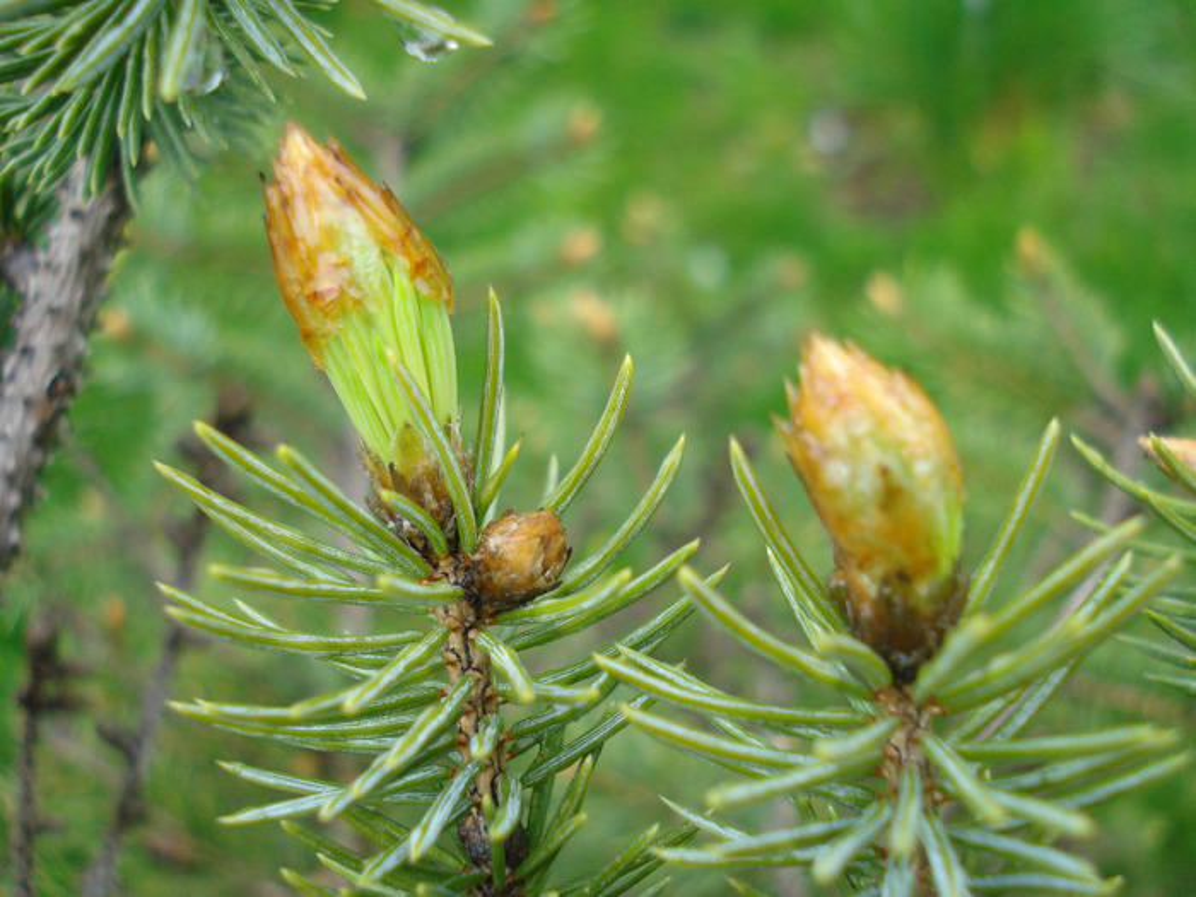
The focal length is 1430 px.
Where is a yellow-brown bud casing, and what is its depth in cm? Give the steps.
Pixel: (361, 294)
Edges: (293, 123), (422, 455)
Size in pixels = √((422 - 293)² + (455 - 123)²) = 356 px
Real size ≈ 2.1 cm
Depth = focal length · real size / size in pixels = 1430 · 2.1 / 356 = 8.4 cm
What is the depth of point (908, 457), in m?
0.075
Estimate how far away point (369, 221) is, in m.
0.083
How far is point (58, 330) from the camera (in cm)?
9.9
